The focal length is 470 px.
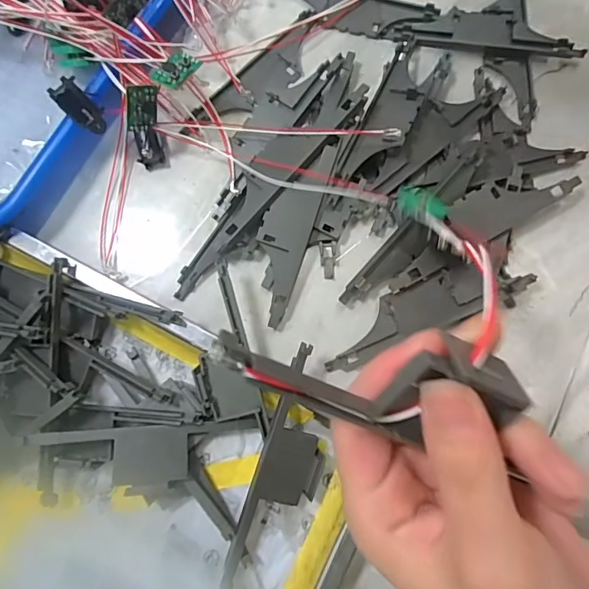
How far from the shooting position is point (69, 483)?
0.295 m

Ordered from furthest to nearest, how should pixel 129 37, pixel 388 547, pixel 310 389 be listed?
pixel 129 37 → pixel 388 547 → pixel 310 389

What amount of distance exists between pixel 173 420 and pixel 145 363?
45 mm

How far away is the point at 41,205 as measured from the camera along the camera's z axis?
0.307 m

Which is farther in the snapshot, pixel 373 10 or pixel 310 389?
pixel 373 10

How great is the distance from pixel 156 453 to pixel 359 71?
28.2 cm

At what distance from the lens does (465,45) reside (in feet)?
1.046

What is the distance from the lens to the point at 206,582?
11.33 inches

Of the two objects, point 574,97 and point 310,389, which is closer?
point 310,389

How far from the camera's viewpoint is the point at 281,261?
30.3cm

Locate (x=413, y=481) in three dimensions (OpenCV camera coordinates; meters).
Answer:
(0.039, 0.060, 0.162)

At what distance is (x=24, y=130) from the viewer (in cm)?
30.3

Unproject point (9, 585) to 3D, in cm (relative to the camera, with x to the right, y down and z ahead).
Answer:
(-15.5, 15.6, 27.2)

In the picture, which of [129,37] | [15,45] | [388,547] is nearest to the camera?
[388,547]

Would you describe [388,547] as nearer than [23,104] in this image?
Yes

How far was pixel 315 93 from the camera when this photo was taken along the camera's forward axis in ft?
1.012

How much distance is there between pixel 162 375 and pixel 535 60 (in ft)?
1.095

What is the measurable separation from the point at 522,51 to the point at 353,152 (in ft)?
0.475

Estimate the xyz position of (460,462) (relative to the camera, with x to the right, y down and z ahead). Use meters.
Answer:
(0.045, 0.045, 0.134)

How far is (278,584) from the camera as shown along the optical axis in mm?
290

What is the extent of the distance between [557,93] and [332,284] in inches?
8.33

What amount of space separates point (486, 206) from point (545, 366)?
10.7 cm

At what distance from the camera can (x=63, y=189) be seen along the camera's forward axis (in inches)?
12.31
